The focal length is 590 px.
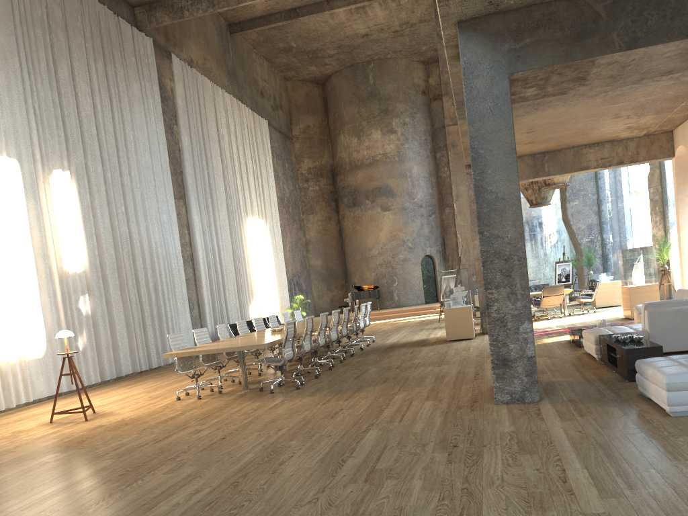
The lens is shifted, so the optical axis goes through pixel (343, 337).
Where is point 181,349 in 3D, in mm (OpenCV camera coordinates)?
(-2547, 186, 9231)

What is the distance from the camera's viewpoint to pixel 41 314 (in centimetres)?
1092

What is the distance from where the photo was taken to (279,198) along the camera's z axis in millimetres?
25301

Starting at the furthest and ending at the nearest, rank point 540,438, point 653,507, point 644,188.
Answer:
point 644,188 → point 540,438 → point 653,507

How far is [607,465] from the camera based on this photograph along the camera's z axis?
391 cm

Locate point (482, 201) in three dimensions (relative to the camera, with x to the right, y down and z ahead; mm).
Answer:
(1397, -1376, 5947)

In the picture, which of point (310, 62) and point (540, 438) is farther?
point (310, 62)

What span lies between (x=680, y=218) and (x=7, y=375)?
13.4m

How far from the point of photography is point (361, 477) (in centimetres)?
427

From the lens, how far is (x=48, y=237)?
11.3 m

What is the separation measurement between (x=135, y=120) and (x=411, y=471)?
13.4 metres

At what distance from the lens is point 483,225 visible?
5969mm

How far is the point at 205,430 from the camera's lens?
260 inches

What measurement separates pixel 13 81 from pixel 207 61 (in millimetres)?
9906

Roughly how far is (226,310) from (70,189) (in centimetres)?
725

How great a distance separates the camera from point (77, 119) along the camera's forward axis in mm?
12449

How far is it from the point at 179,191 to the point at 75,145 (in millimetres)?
4515

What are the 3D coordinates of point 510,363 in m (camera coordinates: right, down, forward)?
(1.70, 0.27, 6.05)

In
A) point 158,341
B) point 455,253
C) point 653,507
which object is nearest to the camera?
point 653,507

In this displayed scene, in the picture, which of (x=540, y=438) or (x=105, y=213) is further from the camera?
(x=105, y=213)

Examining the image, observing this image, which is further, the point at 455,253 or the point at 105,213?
the point at 455,253

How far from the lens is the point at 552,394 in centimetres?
628

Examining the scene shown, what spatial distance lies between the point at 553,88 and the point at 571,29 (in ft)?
2.73
